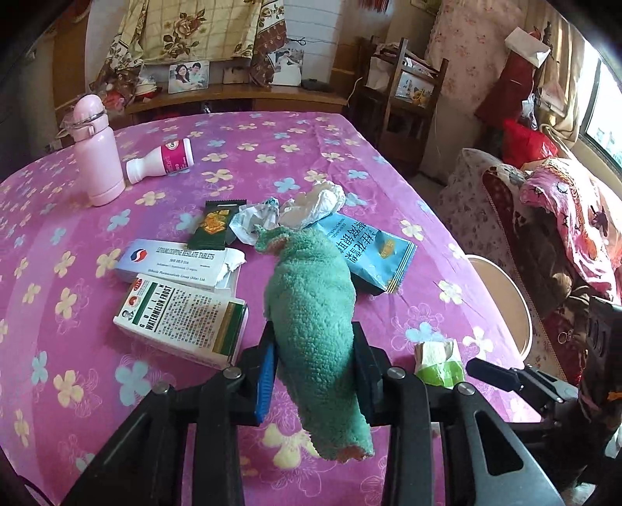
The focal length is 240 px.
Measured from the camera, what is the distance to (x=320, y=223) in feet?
0.786

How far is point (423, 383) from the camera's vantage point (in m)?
0.070

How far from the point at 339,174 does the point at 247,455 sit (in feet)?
1.290

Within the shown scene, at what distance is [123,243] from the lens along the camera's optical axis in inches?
8.40

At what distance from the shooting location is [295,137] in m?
0.462

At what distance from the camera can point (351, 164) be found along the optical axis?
1.361 ft

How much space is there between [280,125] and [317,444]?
23.90 inches

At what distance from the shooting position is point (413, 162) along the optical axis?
1342 mm

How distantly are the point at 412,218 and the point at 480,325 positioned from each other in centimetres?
18.5

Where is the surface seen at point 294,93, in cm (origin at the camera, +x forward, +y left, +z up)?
(109.2, 9.3, 98.1)

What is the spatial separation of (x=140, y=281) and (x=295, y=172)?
0.278 metres

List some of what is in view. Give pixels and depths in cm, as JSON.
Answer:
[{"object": "green cloth", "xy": [311, 311], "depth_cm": 10.0}]

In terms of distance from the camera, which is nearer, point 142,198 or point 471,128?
point 142,198

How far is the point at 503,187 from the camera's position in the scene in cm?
57.2

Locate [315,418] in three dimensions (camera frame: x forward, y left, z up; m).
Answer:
(0.084, -0.002, -0.062)

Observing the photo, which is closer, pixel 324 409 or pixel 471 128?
pixel 324 409

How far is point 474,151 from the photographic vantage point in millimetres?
705

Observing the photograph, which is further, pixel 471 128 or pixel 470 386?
pixel 471 128
